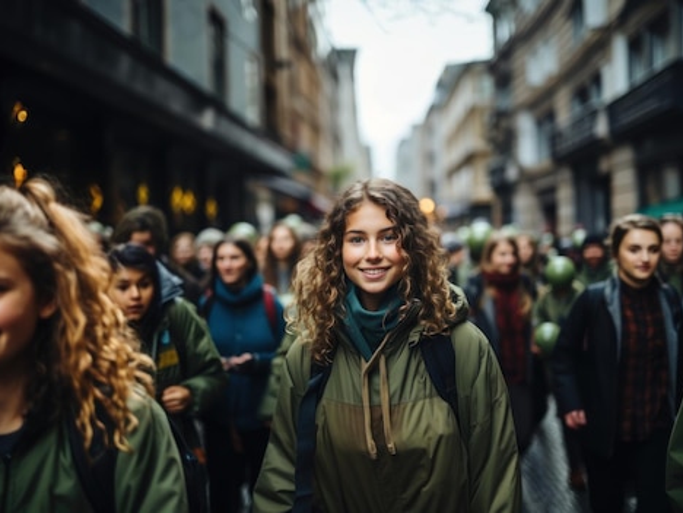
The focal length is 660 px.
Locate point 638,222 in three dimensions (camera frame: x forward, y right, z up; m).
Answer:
(3.94, 1.82, 0.21)

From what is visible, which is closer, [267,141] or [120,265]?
[120,265]

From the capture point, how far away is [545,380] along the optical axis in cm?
591

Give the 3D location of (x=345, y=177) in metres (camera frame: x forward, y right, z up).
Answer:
(61.47, 0.37, 7.35)

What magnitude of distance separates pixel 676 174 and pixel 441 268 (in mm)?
14441

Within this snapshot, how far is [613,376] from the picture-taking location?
3.68 metres

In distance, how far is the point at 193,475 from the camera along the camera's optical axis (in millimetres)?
2311

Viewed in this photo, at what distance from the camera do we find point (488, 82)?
45967 millimetres

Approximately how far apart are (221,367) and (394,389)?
1.52 metres

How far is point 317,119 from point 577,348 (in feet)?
145

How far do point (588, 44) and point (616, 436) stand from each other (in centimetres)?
1836

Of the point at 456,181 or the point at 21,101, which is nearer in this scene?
the point at 21,101

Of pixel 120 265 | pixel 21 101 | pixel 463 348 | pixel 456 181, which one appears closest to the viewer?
pixel 463 348

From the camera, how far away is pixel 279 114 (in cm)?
2695

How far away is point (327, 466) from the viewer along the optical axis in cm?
241

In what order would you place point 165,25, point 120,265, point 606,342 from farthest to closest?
point 165,25
point 606,342
point 120,265

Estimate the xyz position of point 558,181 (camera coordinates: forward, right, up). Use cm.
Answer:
(2433, 814, 279)

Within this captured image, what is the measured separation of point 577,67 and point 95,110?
16.3 metres

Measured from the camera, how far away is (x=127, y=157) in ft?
41.8

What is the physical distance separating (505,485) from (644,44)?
16.5 m

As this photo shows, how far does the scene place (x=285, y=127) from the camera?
94.3 ft

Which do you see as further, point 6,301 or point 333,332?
point 333,332

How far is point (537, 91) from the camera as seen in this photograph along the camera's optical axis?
26406 millimetres
